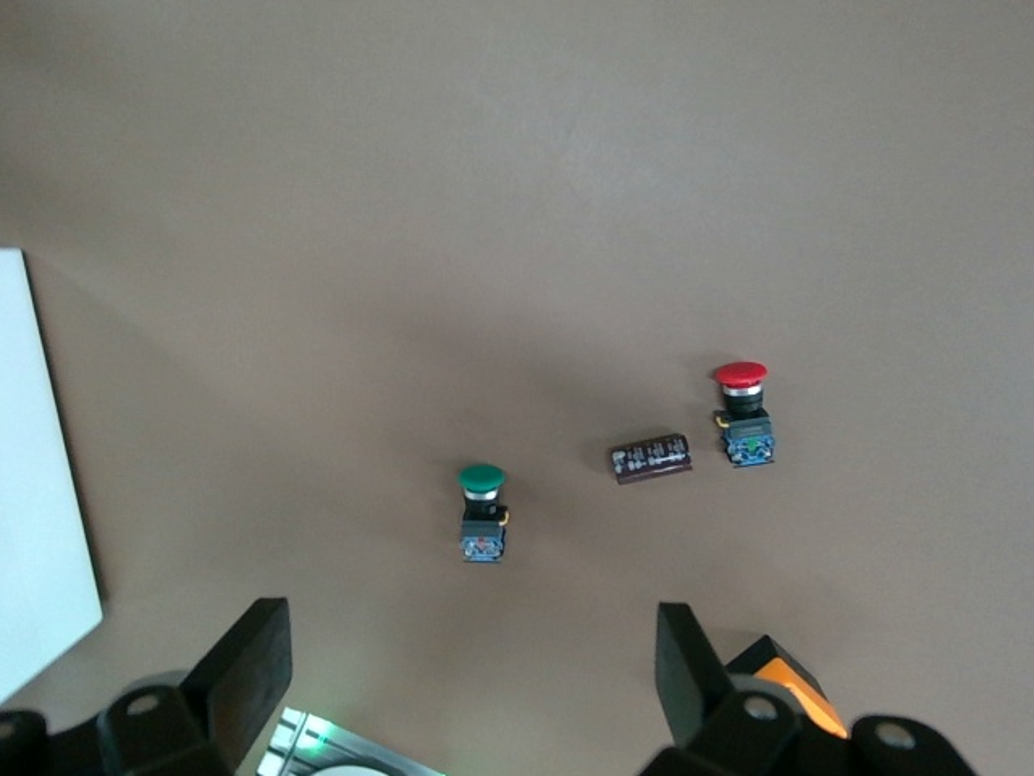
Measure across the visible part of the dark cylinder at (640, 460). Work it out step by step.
True size ~ 6.3 cm
Opposite edges: (611, 467), (688, 449)
Size in the image = sqrt((688 - 611)**2 + (467 - 449)**2) = 79 px
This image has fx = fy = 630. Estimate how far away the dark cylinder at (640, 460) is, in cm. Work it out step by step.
Depth = focal length * true size / size in the image = 630 * 6.3 / 79 = 50.2 cm
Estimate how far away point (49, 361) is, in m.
0.546
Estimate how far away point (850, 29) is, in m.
0.436
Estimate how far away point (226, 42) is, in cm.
47.1
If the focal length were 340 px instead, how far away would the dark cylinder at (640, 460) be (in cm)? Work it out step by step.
Depth = focal length * true size / size in the image = 340 * 6.3 / 79 = 27.1 cm
